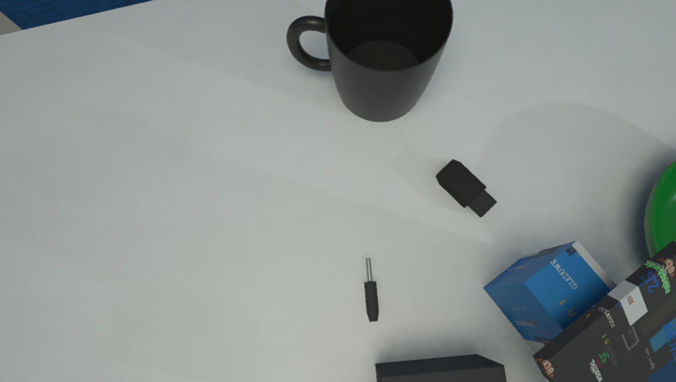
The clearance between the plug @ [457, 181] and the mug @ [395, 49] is 53 mm.
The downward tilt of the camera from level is 76°.
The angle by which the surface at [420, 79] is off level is 89°.
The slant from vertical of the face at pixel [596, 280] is 90°.
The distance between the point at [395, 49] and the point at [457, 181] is 127 mm.
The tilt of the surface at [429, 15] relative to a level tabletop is 88°.
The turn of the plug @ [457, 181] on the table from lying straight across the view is 47°.
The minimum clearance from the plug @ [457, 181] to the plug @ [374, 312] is 81 mm.
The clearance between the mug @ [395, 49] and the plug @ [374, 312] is 112 mm.
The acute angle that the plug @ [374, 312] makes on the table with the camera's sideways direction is 86°.
